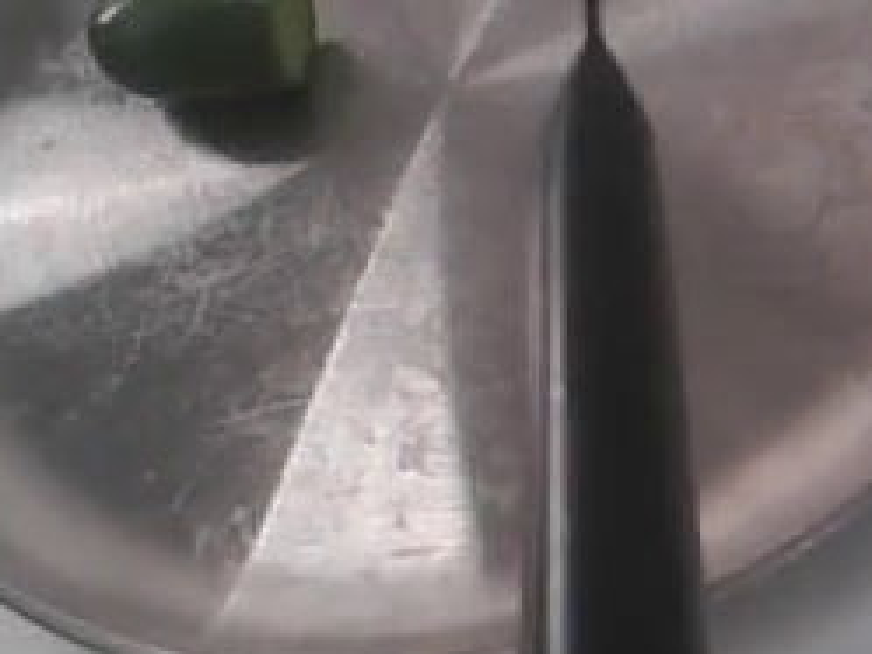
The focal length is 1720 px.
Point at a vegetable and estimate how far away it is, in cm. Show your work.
Pixel: (204, 26)
Edges: (88, 44), (315, 29)
Size in the image = √((315 - 88)² + (44 - 29)²) = 227 px
True size ≈ 4.6 cm
Distance = focal length · true size / size in the image = 1720 · 4.6 / 227 = 34.9 cm
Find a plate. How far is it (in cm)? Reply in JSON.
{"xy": [866, 225], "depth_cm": 31.2}
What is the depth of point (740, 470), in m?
0.296
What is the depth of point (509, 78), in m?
0.346
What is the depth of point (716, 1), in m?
0.341
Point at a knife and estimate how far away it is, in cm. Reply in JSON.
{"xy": [618, 505], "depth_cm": 12.8}
